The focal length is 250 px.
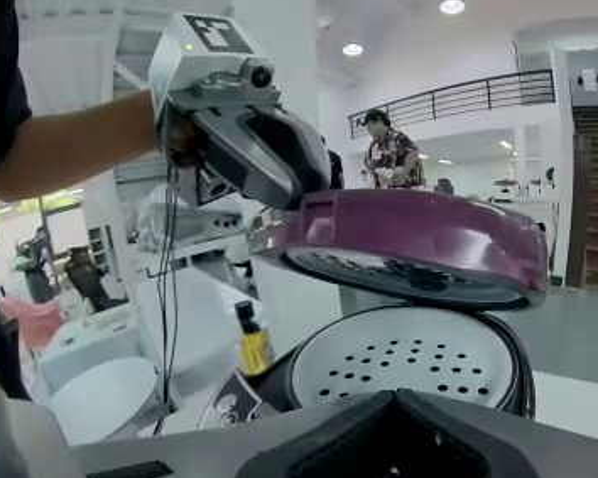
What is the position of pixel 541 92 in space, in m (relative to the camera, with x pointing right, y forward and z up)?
(4.977, 3.622, 3.633)

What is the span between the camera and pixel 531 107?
375.0 cm

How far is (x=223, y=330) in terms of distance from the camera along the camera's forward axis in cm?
120.3

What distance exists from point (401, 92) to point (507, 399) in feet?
25.89

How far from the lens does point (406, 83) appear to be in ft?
20.05

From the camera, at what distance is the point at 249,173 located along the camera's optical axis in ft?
0.55

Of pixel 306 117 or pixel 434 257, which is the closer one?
pixel 434 257

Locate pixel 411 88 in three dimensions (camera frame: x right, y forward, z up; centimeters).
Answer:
(272.8, 604.5, 421.7)

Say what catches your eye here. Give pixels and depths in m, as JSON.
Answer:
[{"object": "perforated inner plate", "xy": [409, 362], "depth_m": 0.275}, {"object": "lid", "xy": [409, 244], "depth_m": 0.110}, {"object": "small yellow bottle", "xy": [250, 340], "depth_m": 0.452}]

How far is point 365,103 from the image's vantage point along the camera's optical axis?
7.18 m

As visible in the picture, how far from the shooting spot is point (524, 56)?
396.8 centimetres

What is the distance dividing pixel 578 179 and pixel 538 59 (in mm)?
5881

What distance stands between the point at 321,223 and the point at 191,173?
147mm

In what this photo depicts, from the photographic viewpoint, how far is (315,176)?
0.574 feet

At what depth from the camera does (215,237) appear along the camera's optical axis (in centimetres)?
108.0

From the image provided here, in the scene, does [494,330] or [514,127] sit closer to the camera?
[494,330]

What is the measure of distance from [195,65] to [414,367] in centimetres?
36.2

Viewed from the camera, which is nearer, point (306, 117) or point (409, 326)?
point (409, 326)
